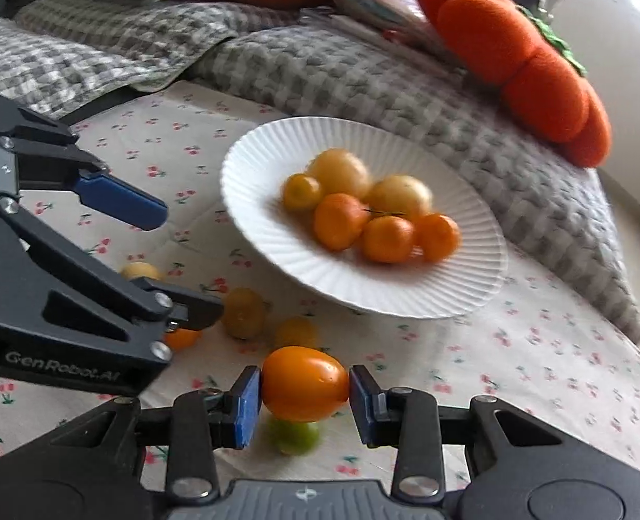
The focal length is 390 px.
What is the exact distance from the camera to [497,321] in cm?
27.8

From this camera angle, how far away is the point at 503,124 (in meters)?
0.406

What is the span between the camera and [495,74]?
392mm

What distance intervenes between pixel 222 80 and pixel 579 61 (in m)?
2.093

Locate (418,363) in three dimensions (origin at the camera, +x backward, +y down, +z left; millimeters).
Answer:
(-232, 64, -62)

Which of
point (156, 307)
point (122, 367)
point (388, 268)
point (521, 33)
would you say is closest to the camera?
point (122, 367)

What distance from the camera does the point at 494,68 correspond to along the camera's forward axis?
38.5 cm

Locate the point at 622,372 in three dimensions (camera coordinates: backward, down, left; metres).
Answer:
(-0.288, 0.105, -0.307)

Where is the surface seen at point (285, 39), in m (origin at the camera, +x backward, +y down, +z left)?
(-0.401, -0.261, 0.038)

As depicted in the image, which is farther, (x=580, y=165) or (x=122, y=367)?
(x=580, y=165)

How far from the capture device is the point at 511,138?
1.253ft

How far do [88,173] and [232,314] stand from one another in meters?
0.107

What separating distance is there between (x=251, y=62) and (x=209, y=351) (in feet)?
1.074

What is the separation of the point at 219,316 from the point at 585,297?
0.363m

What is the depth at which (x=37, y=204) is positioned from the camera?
236mm

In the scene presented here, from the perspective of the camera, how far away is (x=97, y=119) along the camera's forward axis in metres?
0.323

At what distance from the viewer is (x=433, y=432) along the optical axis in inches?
2.95

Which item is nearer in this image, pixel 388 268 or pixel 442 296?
pixel 442 296

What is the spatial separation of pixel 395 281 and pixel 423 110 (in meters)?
0.217

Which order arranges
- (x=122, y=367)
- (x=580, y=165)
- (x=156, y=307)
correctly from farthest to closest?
(x=580, y=165)
(x=156, y=307)
(x=122, y=367)

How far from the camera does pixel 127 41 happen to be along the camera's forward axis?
383mm

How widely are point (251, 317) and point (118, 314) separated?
10.3cm

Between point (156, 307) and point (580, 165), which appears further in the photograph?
point (580, 165)
